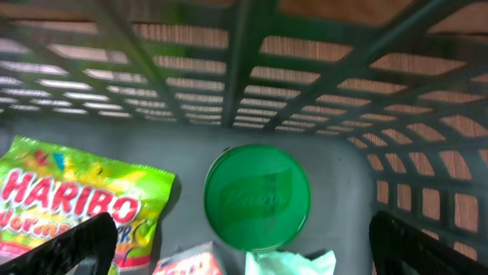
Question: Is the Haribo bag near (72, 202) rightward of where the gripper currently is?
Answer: no

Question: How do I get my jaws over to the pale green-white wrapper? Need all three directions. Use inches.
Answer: 1.7 inches right, 4.8 inches down and 3.0 inches forward.

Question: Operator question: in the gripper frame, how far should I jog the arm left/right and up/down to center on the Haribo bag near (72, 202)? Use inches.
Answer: Shift 5.3 inches left and 2.3 inches down.

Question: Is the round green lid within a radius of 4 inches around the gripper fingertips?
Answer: yes

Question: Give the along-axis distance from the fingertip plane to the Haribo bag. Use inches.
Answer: 3.2 inches from the fingertips.

